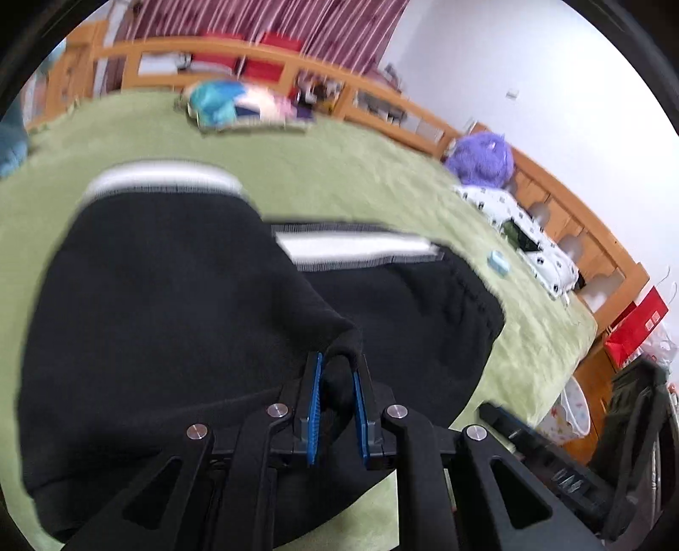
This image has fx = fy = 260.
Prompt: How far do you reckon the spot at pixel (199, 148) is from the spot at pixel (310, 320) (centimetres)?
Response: 43.6cm

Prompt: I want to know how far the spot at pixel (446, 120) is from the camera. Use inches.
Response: 55.7in

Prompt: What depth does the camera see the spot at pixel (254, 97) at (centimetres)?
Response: 48.8cm

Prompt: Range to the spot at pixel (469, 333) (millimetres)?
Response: 246mm

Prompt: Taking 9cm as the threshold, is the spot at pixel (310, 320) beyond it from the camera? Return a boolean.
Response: true

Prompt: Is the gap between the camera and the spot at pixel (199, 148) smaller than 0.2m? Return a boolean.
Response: false

